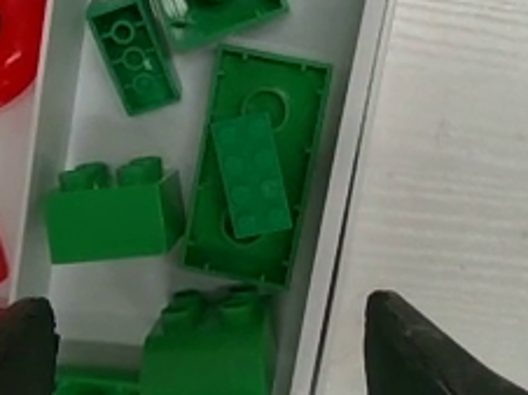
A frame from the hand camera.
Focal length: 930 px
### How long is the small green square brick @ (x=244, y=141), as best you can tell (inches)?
1.2

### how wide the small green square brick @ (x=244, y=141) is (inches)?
0.6

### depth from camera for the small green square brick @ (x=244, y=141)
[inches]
9.6

